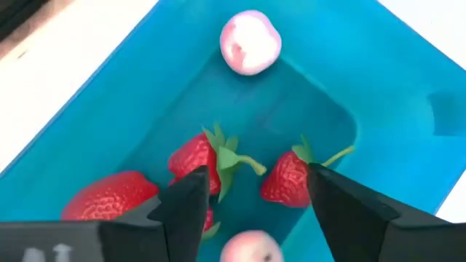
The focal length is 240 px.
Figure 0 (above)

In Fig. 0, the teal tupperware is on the right.
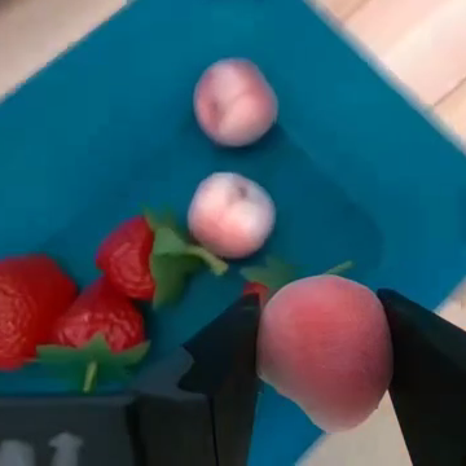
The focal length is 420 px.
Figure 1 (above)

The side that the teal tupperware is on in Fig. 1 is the left.
